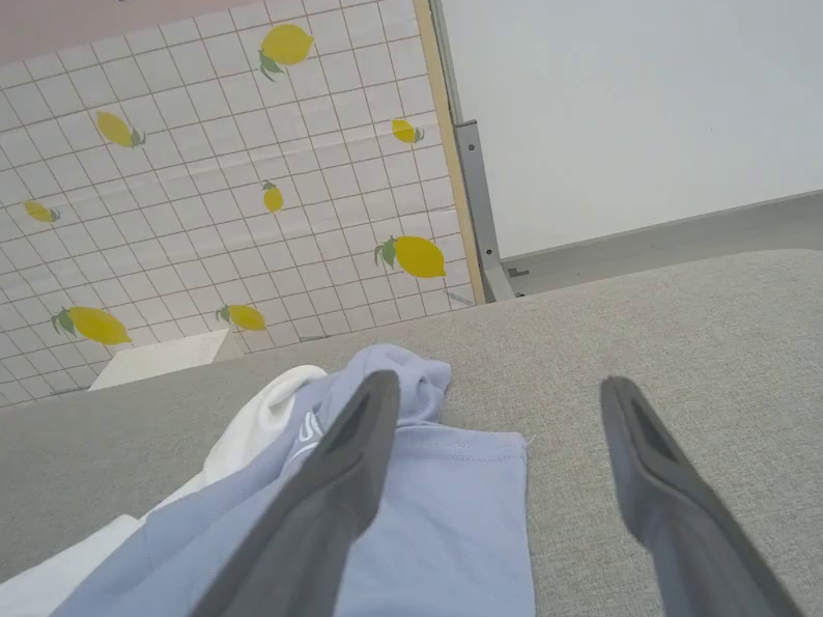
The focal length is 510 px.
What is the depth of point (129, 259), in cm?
77.9
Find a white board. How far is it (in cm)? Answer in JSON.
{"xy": [681, 91], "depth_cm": 90.0}
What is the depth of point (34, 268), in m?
0.766
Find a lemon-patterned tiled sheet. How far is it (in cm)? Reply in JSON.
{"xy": [170, 183], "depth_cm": 72.4}
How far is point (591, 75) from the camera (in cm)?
86.9
